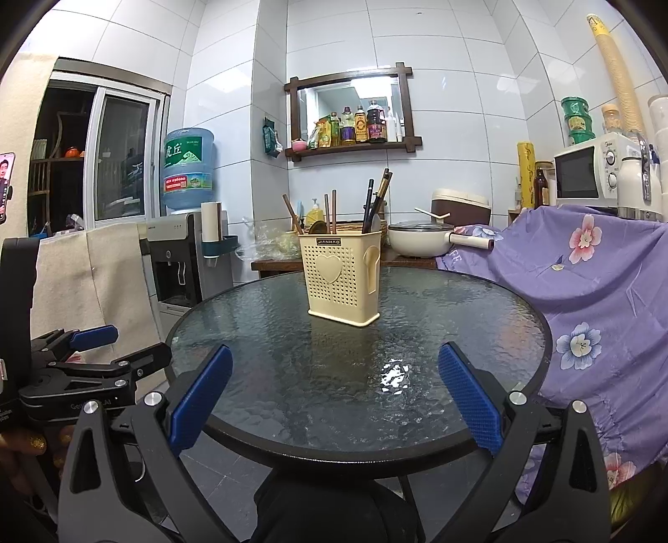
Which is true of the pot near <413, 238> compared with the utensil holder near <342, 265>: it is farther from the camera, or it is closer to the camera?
Farther
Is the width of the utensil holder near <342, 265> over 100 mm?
Yes
